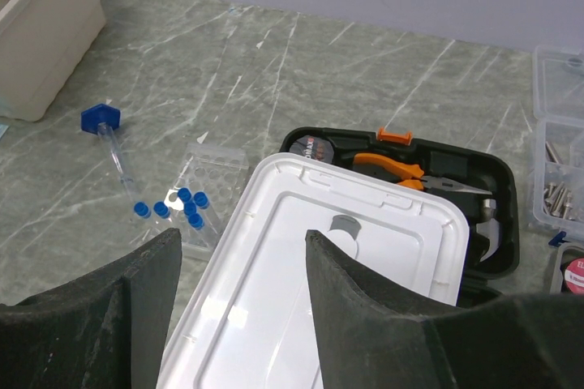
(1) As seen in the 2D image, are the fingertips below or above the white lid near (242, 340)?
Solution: Above.
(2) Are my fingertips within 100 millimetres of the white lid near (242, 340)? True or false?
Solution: False.
